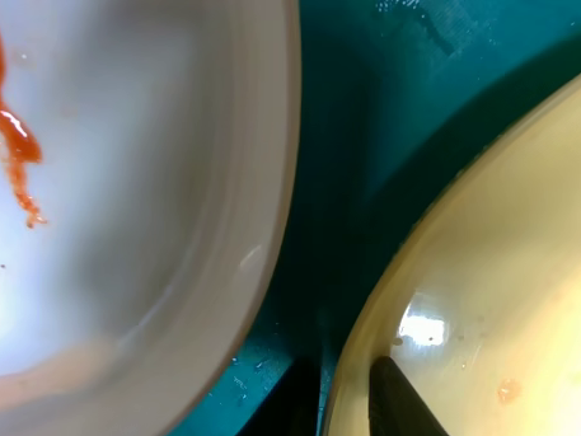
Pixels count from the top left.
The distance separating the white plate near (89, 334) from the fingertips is 55 mm.
